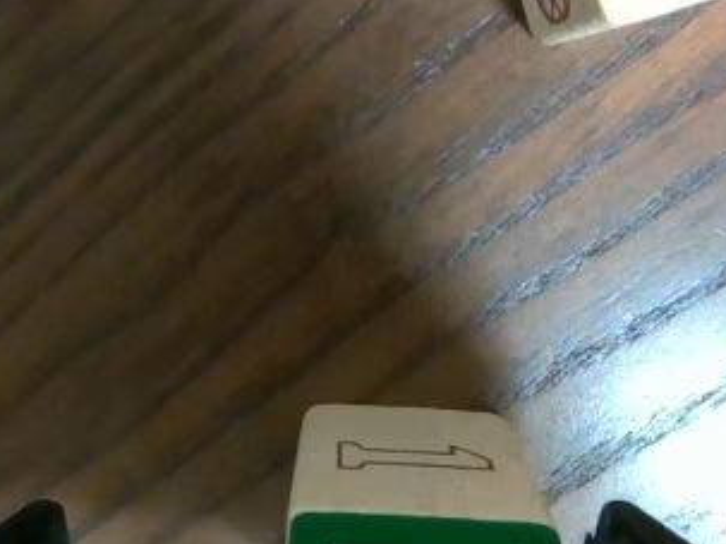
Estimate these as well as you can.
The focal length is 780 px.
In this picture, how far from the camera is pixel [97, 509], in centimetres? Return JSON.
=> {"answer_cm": 11.6}
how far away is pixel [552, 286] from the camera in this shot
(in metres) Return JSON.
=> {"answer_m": 0.109}
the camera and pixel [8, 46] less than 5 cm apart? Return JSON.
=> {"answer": false}
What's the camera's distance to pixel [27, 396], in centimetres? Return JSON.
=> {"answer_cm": 11.2}
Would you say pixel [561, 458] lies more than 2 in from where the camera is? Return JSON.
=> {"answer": true}
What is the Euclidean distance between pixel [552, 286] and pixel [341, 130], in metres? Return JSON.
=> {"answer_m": 0.036}
